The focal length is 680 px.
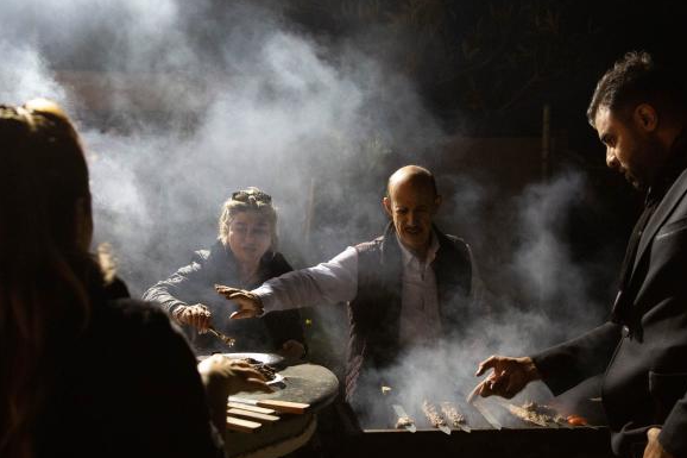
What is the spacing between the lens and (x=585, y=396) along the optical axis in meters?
4.63

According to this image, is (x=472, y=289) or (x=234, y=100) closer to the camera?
(x=472, y=289)

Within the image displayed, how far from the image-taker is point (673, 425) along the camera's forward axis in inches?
82.0

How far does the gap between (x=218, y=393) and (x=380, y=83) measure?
6072mm

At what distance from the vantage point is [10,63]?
7303mm

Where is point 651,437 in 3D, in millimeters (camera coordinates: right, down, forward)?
(978, 666, 2236)

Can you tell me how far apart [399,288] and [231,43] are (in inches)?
174

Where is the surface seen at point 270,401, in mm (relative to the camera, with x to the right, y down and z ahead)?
(-290, 683, 2648)

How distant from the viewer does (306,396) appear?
2814 mm

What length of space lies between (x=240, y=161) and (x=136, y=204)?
3.90 ft

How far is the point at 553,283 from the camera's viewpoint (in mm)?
7709

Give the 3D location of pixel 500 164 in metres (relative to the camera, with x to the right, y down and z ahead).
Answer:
(1.68, -0.68, 7.54)

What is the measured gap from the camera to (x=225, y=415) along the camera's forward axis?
73.9 inches

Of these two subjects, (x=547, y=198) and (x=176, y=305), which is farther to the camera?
(x=547, y=198)

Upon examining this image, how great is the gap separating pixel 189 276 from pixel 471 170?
12.2ft

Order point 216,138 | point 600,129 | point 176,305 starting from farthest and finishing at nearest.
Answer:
point 216,138 → point 176,305 → point 600,129

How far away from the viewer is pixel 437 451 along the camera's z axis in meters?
3.21

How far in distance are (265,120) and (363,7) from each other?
163cm

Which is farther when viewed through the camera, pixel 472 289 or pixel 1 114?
pixel 472 289

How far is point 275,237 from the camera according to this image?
5.07 m

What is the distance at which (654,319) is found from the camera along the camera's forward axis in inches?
94.2

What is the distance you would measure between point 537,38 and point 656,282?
5.84 metres

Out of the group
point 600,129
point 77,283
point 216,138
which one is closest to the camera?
point 77,283
